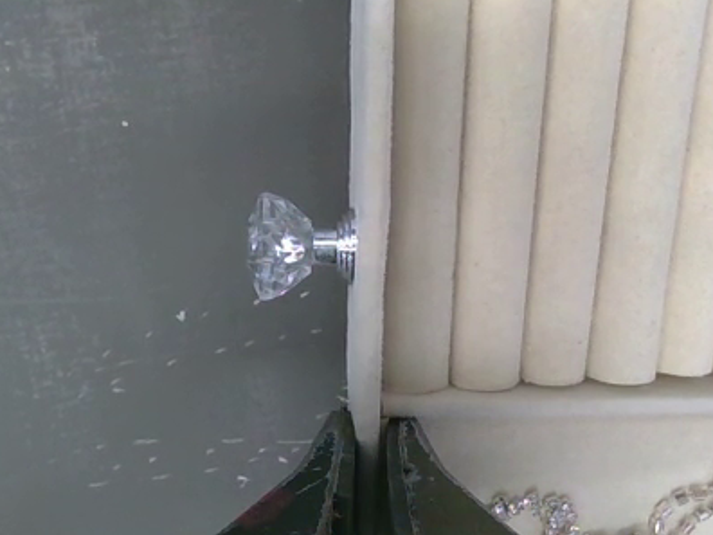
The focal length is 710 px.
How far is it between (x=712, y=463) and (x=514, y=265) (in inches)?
3.52

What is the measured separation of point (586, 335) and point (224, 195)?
0.108 metres

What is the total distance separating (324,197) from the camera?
0.211 metres

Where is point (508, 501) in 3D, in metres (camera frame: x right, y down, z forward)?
(0.042, 0.065, 0.189)

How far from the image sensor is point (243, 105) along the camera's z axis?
0.659ft

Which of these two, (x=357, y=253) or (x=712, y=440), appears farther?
(x=712, y=440)

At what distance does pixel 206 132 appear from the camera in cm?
20.1

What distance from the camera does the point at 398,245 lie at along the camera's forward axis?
0.569ft

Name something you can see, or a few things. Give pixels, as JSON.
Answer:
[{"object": "crystal knob", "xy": [283, 245]}, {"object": "padded ring rolls", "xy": [593, 146]}, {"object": "silver chain", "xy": [683, 516]}]

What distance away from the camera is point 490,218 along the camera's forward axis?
0.577ft

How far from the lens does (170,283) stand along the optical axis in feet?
0.681

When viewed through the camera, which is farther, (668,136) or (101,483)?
(101,483)

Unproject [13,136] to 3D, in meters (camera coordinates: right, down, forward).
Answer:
(-0.089, -0.034, 0.191)

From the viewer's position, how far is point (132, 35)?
19.2cm

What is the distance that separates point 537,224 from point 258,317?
88 mm

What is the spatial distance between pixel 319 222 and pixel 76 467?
0.105 meters

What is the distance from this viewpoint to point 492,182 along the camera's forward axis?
17.4 centimetres

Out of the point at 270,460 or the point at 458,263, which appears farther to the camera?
the point at 270,460
